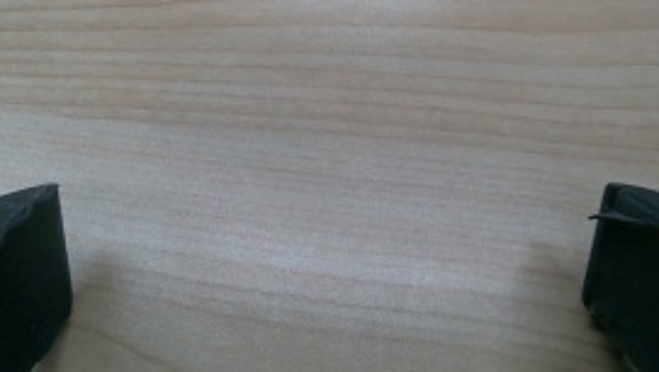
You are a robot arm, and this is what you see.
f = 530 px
1. Let me know the depth of the point at (380, 273).
10.4 cm
2. In this picture, how far from the camera is the point at (526, 353)?
10.1 cm
3. How far off is the point at (103, 66) from the point at (380, 273)?
7.8 cm
4. How far is the point at (169, 176) from me, looking through this camera?
10.9 cm
5. Estimate the distance that separates the point at (278, 144) and the point at (331, 295).
3.4 cm
6. What's the camera depth reading for the point at (222, 93)?
11.8 cm
